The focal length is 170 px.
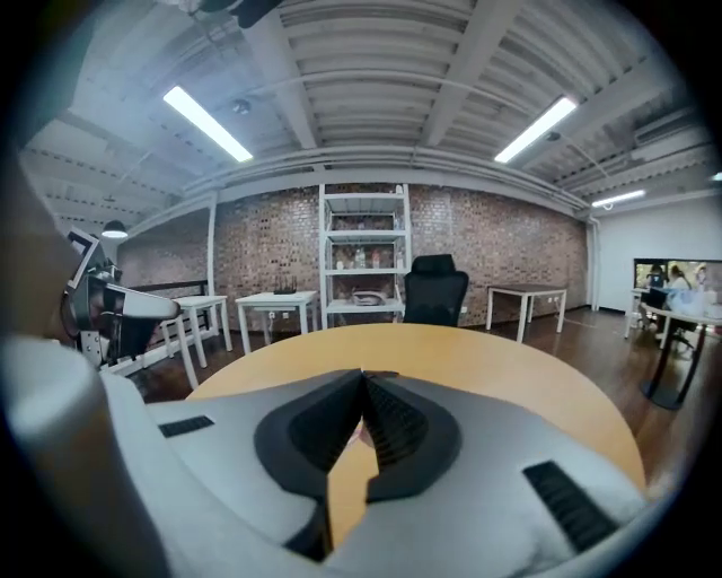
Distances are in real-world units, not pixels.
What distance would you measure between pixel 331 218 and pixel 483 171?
7.576 feet

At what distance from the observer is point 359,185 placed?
88.52 inches

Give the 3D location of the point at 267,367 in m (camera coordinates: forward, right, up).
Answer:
(0.425, -0.266, -0.229)

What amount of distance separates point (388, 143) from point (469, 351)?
270.7 cm

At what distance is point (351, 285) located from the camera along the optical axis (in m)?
2.329

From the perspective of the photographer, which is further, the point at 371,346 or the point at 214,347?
the point at 214,347

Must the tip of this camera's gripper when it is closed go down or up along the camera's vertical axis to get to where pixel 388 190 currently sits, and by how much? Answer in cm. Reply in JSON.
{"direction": "up", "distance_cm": 145.0}

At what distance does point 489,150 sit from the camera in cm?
184.5

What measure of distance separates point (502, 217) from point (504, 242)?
1.389ft

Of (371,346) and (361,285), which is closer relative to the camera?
(371,346)

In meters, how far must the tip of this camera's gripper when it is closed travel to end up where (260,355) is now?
0.523

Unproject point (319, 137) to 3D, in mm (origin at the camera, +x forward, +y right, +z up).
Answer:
(1769, -542, 1959)

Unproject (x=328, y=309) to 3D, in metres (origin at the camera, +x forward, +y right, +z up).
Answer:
(1.743, -0.338, -0.236)

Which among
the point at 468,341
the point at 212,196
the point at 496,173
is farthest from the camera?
the point at 212,196

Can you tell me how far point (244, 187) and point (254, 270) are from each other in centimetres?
141.2

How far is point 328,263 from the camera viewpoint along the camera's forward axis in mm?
2207

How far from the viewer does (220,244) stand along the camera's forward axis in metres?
2.335

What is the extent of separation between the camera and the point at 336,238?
1.947 metres

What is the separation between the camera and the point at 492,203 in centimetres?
223.2

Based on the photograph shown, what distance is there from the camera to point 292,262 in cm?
233.3

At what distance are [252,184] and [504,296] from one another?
4.538 metres

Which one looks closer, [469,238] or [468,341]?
[468,341]

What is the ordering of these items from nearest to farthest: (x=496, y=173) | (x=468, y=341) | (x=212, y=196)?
(x=468, y=341) < (x=496, y=173) < (x=212, y=196)

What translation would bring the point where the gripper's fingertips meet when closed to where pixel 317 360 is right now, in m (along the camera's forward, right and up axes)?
(0.374, -0.125, -0.168)

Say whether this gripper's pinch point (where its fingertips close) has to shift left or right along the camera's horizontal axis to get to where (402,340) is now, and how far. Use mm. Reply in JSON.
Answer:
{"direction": "right", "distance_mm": 155}

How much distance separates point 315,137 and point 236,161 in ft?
4.732

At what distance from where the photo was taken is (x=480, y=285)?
2.343m
